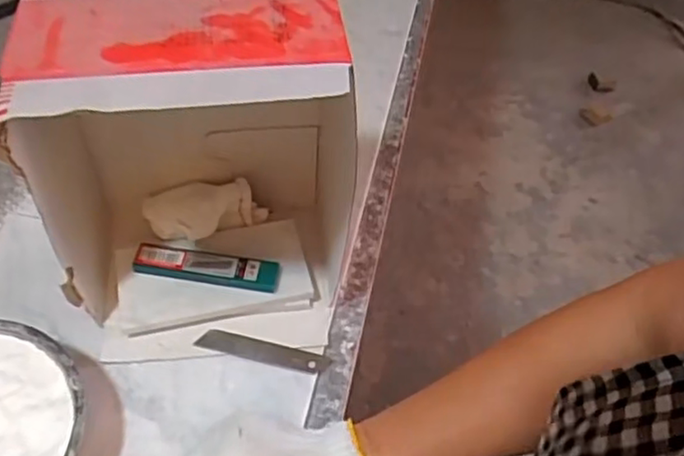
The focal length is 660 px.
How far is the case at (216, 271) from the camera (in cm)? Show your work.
Edges: (134, 257), (279, 278)
Physical span ≈ 11.7 cm
Span in the image = √((279 - 134)² + (278 - 257)²) = 147 px
Depth = focal length · physical span / span in the image = 660 · 11.7 / 147 = 52.5 cm
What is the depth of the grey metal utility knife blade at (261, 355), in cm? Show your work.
Edges: (200, 336), (327, 367)
Physical span ≈ 10.1 cm
Span in the image = √((327 - 200)² + (367 - 336)²) = 131 px
Depth = focal length · physical span / span in the image = 660 · 10.1 / 131 = 50.9 cm
